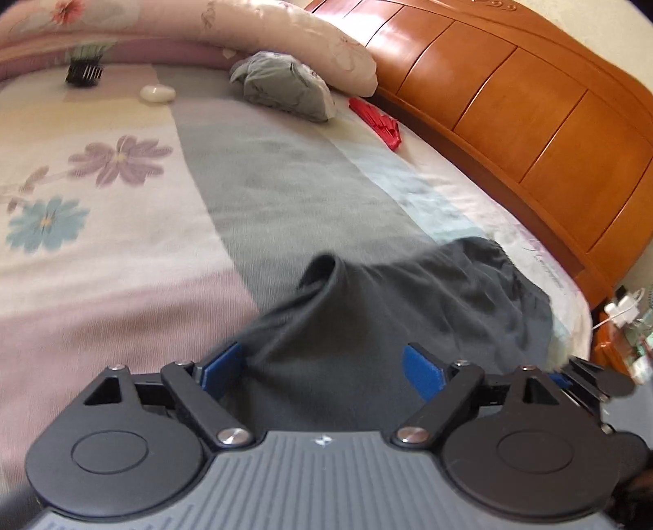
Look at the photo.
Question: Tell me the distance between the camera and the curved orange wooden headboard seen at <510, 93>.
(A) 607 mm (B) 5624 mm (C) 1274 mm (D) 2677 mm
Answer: A

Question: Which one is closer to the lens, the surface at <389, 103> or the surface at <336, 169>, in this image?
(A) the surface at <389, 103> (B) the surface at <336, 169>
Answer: B

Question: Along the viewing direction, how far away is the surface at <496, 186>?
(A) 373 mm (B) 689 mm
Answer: B

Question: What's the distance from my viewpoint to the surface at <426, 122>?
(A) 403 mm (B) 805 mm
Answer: B

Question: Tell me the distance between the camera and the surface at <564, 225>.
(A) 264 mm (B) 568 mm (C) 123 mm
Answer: B

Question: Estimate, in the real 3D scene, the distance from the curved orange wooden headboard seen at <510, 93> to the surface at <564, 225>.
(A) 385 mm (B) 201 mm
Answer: A

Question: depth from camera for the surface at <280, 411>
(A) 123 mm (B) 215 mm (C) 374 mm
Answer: A

